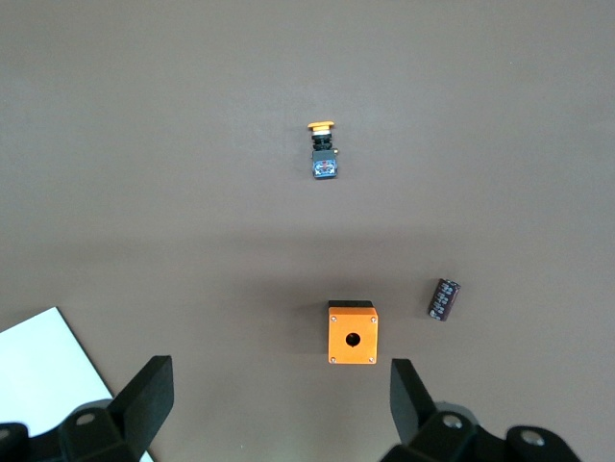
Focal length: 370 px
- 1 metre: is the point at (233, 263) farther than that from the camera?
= no
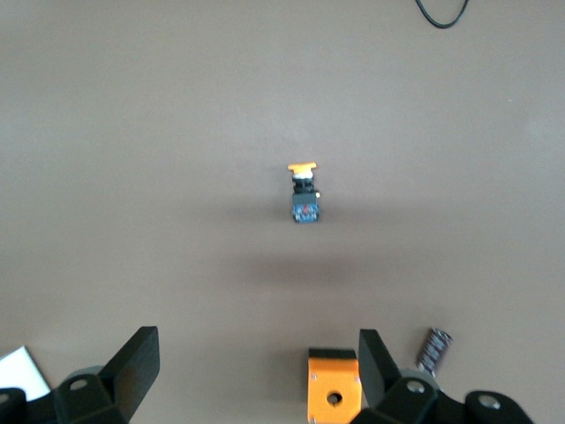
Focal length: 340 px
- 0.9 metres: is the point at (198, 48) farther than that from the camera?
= no
